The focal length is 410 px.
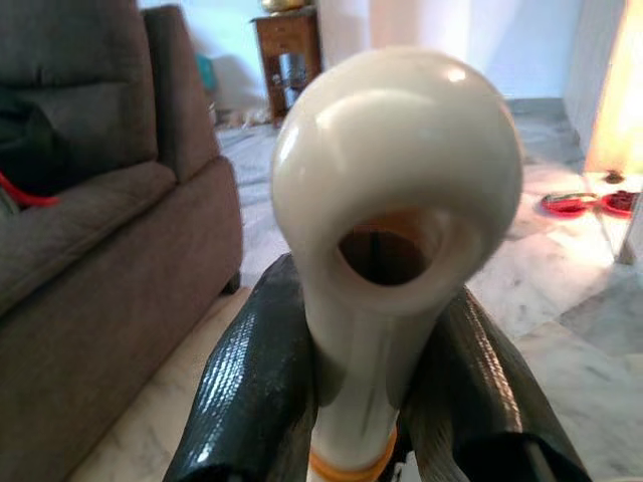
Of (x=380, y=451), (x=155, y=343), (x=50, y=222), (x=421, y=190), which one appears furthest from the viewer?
(x=155, y=343)

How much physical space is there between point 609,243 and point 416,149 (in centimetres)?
157.5

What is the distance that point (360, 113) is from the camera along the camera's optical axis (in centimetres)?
6.2

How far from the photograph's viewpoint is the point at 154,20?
908 mm

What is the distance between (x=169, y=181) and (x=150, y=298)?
27.0 cm

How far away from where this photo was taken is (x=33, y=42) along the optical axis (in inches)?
32.34

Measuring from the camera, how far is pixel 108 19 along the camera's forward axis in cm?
82.2

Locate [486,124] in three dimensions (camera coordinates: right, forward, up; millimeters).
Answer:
(25, 63, 18)

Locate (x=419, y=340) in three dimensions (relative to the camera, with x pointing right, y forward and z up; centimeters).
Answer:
(1.4, 6.1, -1.5)

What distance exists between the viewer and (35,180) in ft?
2.676

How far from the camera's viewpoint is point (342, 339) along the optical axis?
0.206ft

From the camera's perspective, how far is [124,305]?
854mm

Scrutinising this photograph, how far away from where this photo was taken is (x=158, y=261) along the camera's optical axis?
91.4 cm

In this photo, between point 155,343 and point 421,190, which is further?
point 155,343

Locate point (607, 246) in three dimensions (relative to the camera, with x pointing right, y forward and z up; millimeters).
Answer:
(919, 1334, -22)

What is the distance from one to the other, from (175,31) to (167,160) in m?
0.293

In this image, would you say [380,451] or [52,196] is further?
[52,196]

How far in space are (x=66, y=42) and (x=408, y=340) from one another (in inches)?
39.80

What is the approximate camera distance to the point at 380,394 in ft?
0.234

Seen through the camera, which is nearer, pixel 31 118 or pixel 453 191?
pixel 453 191

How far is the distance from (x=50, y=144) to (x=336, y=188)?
96.7 cm

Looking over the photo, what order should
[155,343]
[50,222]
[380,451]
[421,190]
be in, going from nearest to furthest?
[421,190]
[380,451]
[50,222]
[155,343]

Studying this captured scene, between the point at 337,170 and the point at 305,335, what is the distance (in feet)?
0.089
